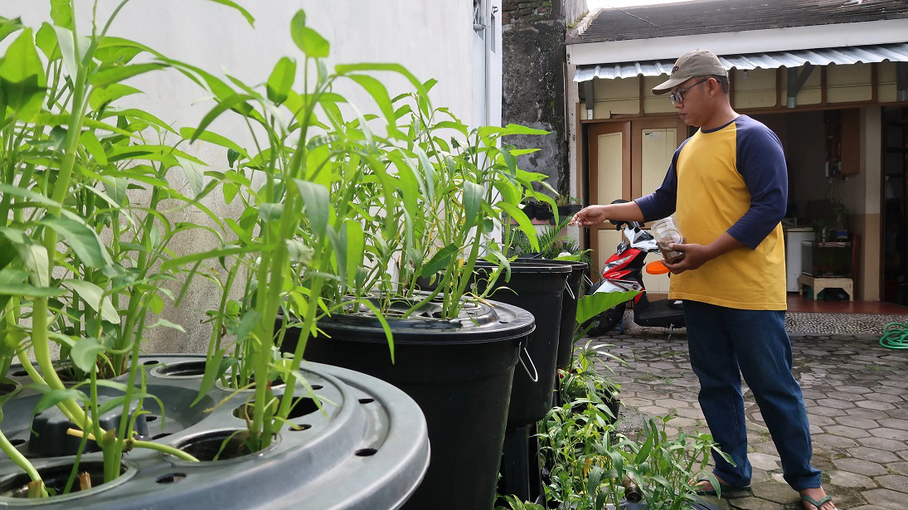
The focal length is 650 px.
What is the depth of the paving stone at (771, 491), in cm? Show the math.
Opposite edges: (751, 485), (797, 493)
Actual size ≈ 19.1 cm
Apparent size = √((797 - 751)² + (493 - 485)²) = 47 px
Depth = focal length × actual size / apparent size = 650 × 19.1 / 47 = 264.1 cm
